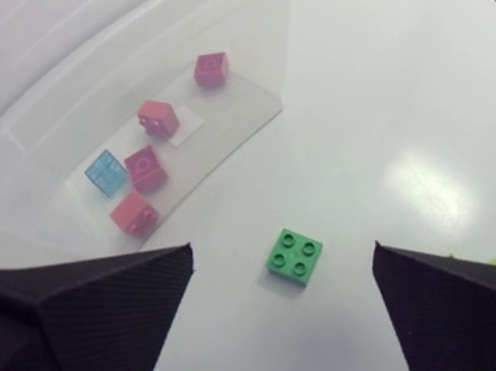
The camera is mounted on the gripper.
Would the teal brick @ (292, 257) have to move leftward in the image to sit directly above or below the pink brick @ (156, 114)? yes
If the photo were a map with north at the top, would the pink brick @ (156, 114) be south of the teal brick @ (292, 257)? no
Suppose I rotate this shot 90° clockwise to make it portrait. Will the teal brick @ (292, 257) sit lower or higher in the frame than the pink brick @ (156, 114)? lower
